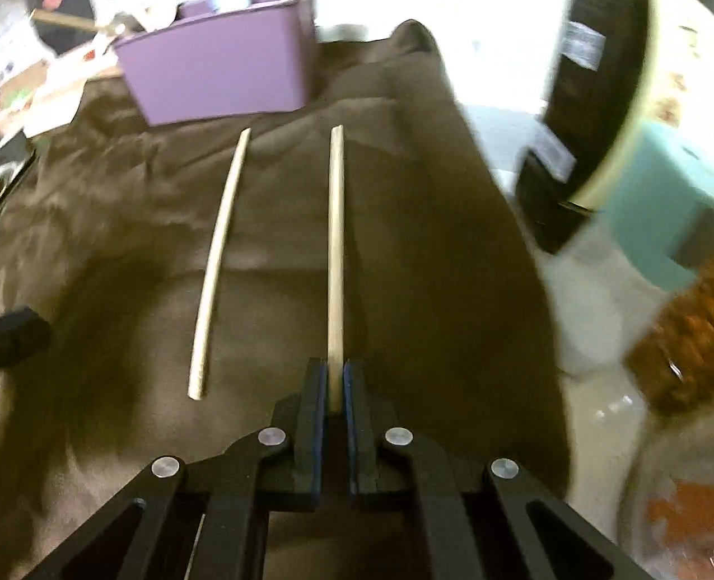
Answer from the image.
Give the depth of the point at column 628, row 306 relative to the camera.
104 millimetres
What's farther from the viewpoint: the point at column 595, row 294 or the point at column 243, row 370?
the point at column 243, row 370
What is the depth value of the point at column 163, row 439?
128 millimetres
Work out how far the point at column 323, row 135 is from the camera's viewpoint.
237 millimetres
Work out how far the point at column 538, row 151 is from the camera's viewpoint.
170 millimetres
What is the distance between the camera and the point at column 271, row 305?
166 millimetres
